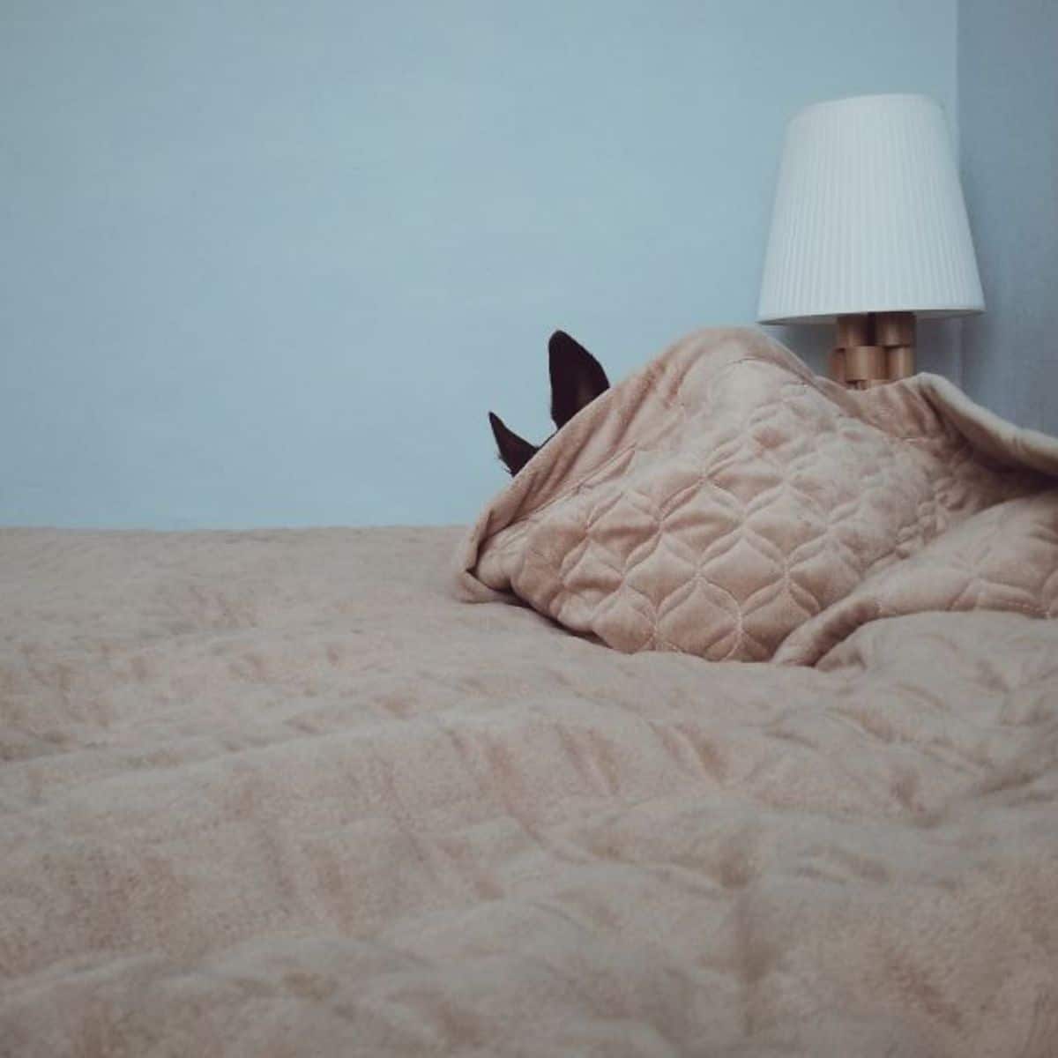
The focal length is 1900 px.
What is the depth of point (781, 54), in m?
2.216
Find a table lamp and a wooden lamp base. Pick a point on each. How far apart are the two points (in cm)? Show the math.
Table lamp: pixel (869, 231), depth ≈ 194.5 cm
Wooden lamp base: pixel (874, 348), depth ≈ 204.9 cm
Offset in the image plane ≈ 11.3 cm
Depth offset = 204.9 - 194.5 = 10.4 cm
Total distance = √(offset in the image plane² + depth offset²) = √(11.3² + 10.4²) = 15.4 cm
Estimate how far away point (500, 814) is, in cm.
104.3
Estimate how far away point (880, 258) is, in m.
1.945
